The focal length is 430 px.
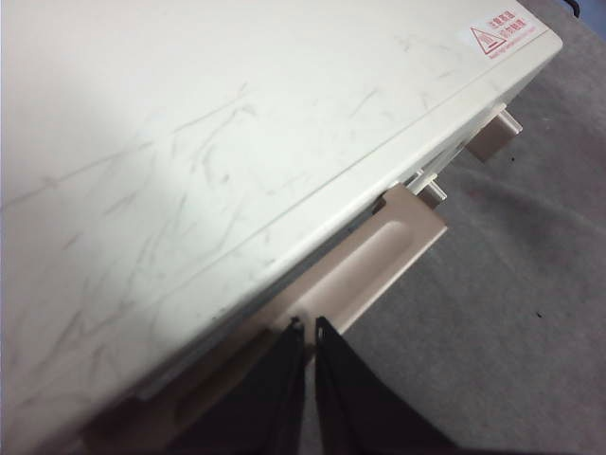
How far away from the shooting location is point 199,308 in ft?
0.37

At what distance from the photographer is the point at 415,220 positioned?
0.16m

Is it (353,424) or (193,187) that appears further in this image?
(193,187)

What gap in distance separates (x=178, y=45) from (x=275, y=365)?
11.9 centimetres

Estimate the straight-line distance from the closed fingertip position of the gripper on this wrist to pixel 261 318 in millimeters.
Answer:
17

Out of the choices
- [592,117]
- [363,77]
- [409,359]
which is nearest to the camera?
[363,77]

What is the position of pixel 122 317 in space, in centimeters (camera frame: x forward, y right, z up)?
(10.7, -4.7, -2.2)

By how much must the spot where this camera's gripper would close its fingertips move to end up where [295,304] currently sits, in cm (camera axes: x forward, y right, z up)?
(1.2, -0.5, 0.5)

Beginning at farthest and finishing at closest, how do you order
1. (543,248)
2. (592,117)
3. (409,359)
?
(592,117), (543,248), (409,359)

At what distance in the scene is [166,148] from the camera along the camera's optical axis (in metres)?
0.13

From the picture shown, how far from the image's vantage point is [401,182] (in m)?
0.18

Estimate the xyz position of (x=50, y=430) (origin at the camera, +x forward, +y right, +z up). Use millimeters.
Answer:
(94, -56, -44)

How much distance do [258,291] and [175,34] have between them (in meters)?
0.10

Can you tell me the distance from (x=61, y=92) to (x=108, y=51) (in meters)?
0.02

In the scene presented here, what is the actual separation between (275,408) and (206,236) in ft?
0.20

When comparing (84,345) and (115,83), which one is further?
(115,83)

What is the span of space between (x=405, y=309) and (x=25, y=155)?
0.31m

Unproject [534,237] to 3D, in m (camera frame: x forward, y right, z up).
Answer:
(0.454, 0.236, -0.010)

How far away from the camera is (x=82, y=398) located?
98mm

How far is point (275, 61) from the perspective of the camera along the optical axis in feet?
0.54

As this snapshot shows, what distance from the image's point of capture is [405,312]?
369mm

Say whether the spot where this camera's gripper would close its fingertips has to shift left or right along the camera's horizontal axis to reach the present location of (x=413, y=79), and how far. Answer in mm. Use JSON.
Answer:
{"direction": "right", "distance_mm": 42}

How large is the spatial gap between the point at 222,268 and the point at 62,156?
5.5cm

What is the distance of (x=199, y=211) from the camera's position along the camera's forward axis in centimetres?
12.6

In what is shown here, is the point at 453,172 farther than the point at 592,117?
No

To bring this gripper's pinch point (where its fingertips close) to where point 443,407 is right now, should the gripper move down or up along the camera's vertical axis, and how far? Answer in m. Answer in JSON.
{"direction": "down", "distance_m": 0.111}

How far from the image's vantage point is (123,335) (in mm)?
106
